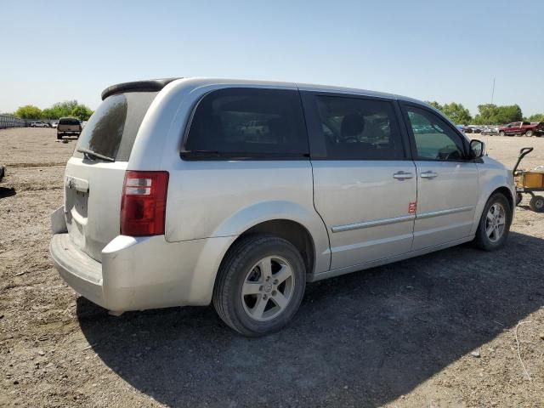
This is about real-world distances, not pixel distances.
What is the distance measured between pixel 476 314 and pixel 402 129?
180cm

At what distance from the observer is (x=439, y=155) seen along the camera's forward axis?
448 centimetres

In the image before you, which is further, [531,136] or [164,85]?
[531,136]

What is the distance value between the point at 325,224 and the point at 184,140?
1344 millimetres

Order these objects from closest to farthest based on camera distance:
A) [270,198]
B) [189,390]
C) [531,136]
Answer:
[189,390]
[270,198]
[531,136]

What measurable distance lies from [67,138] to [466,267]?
34.4 metres

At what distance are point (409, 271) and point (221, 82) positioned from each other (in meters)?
2.89

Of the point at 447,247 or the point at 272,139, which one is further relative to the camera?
the point at 447,247

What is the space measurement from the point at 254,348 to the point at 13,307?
2.15 m

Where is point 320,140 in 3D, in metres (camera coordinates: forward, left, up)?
(3.46, -0.40, 0.51)

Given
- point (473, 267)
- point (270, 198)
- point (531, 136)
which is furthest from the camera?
point (531, 136)

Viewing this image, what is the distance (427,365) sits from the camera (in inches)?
112

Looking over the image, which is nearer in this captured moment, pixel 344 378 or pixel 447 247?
pixel 344 378

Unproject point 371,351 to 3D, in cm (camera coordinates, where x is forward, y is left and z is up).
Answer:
(300, -70, -104)

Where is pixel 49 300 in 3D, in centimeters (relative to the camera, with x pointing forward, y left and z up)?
(375, 195, -85)

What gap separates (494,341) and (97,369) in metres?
2.81

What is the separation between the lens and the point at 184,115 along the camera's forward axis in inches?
111

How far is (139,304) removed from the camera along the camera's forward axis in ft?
9.05

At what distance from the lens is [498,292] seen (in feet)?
13.3

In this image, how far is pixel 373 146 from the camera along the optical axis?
3859mm

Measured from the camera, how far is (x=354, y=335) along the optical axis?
127 inches

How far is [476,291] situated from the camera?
407 centimetres

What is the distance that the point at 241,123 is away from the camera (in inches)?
121
